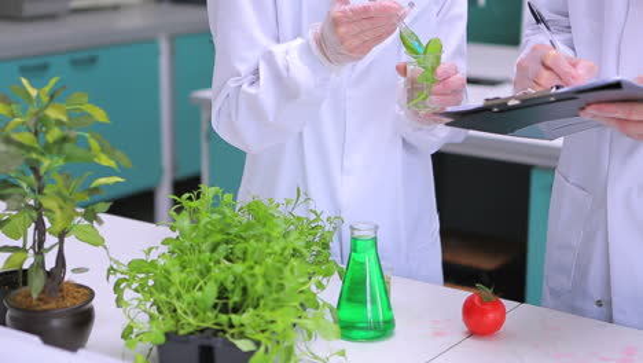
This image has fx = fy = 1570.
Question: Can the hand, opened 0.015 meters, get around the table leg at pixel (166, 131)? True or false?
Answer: false

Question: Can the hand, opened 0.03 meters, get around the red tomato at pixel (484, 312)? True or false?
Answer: false

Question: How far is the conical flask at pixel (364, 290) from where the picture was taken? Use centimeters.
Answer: It's about 196.5 centimeters away.

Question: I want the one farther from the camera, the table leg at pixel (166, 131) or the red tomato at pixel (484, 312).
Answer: The table leg, I'd say.

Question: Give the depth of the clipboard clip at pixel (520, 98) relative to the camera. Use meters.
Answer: Roughly 1.925 meters from the viewpoint.

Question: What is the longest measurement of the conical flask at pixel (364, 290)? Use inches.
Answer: close to 5.8 inches

